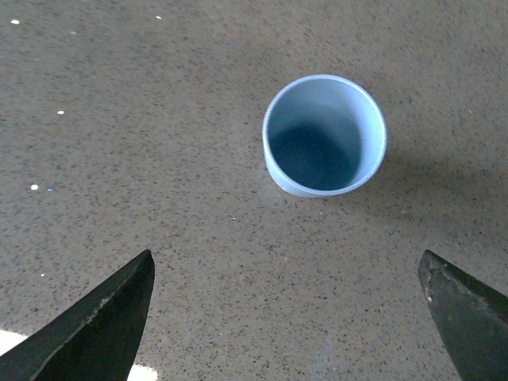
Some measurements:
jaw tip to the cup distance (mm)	196
